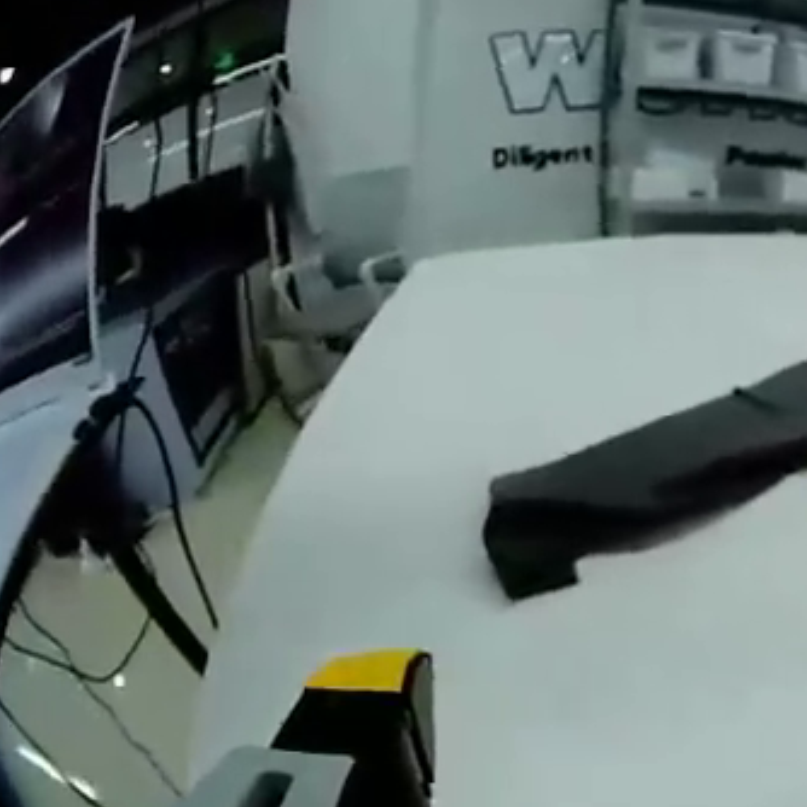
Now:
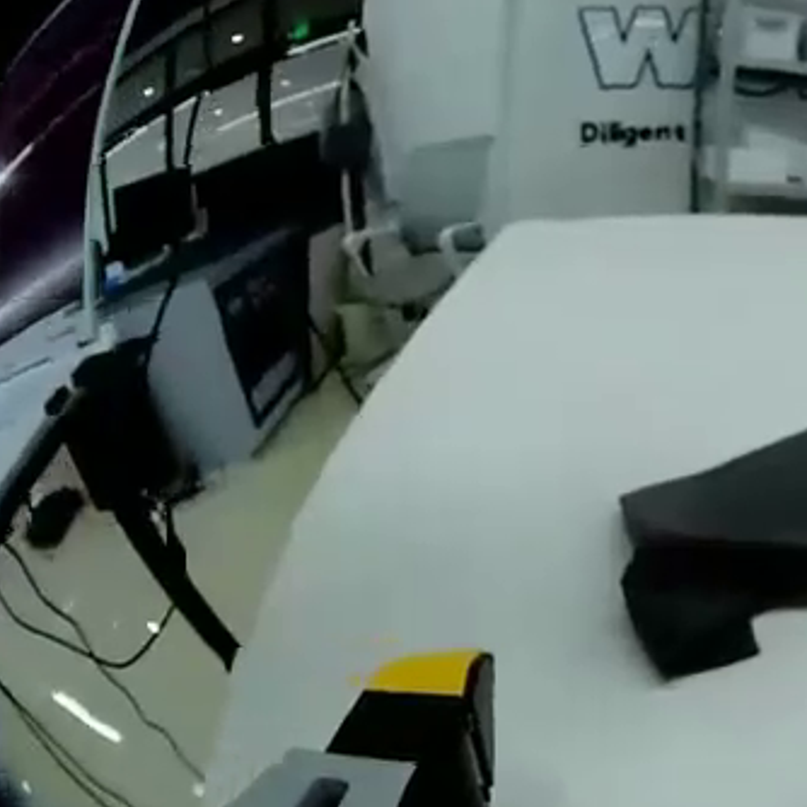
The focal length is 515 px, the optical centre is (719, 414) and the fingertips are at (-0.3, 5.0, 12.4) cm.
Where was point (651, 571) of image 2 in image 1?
[503, 531]
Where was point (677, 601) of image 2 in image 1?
[520, 550]
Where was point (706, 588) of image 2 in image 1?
[542, 540]
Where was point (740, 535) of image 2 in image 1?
[566, 501]
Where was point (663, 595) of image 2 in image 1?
[510, 547]
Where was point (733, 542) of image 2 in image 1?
[565, 506]
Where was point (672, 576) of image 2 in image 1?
[518, 533]
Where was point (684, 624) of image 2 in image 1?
[523, 566]
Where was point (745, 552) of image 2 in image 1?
[573, 513]
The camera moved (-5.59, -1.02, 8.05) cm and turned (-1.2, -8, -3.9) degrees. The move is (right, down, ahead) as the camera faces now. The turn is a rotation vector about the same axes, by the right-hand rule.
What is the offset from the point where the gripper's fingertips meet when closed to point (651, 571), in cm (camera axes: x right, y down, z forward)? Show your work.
Match in image 1: (503, 531)
Lens distortion: too large to triangulate
Estimated depth ~ 17.6 cm
Right of the camera ~ -2.4 cm
Down from the camera ~ 5.6 cm
From the fingertips = (right, down, depth) - fingertips = (-2.4, 5.6, 17.6) - (-0.3, 5.0, 12.4) = (-2.1, 0.6, 5.2) cm
Is that point where the fingertips would close? no
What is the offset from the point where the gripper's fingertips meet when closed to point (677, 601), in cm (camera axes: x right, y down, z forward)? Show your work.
Match in image 1: (520, 550)
Lens distortion: too large to triangulate
Estimated depth ~ 17.2 cm
Right of the camera ~ -1.5 cm
Down from the camera ~ 6.6 cm
From the fingertips = (right, down, depth) - fingertips = (-1.5, 6.6, 17.2) - (-0.3, 5.0, 12.4) = (-1.2, 1.6, 4.8) cm
Is that point where the fingertips would close? no
